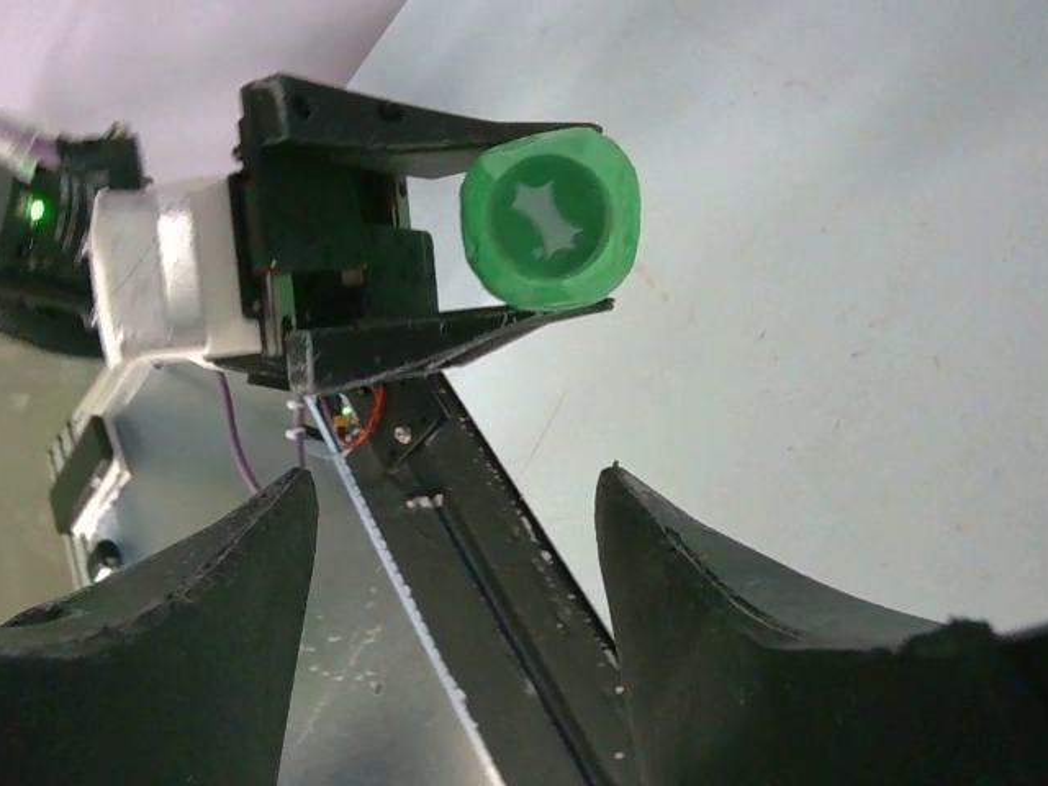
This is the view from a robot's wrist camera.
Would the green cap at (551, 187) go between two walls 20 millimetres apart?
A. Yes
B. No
B
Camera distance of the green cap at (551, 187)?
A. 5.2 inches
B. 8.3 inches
B
